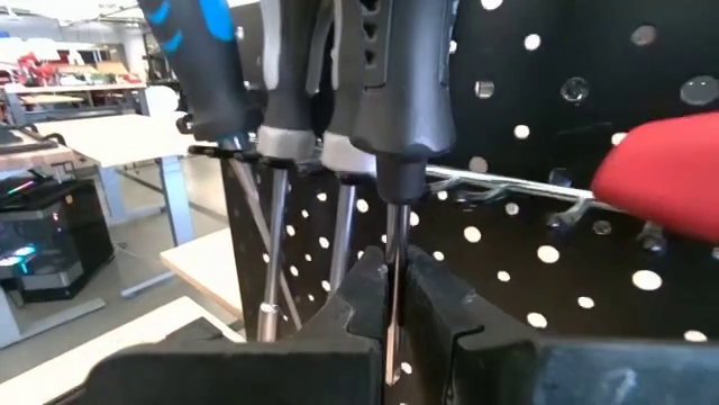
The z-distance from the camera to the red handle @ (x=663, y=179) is 62 millimeters.
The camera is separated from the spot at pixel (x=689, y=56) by 81 millimeters.
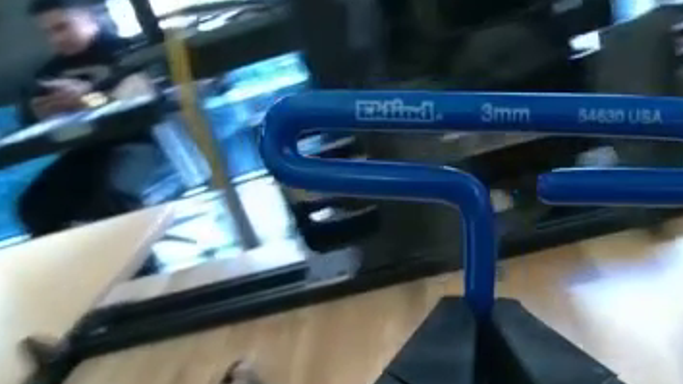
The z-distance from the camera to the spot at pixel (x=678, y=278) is 512 millimeters.
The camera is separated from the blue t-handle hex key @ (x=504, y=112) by 96 millimeters.
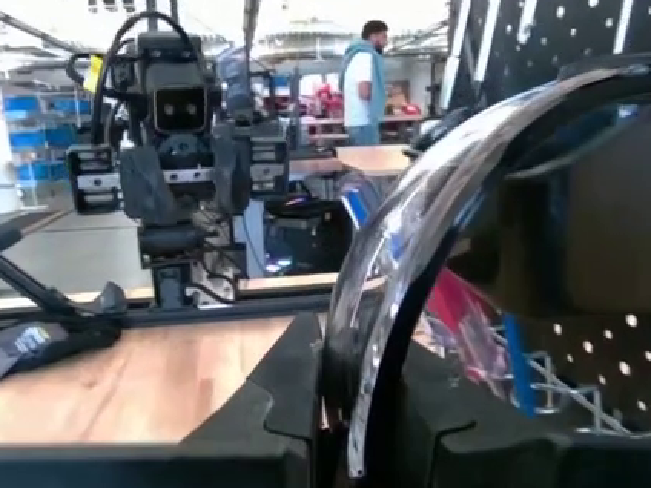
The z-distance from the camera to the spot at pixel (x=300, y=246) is 2719 millimeters.
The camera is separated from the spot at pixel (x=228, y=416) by 63 millimeters.
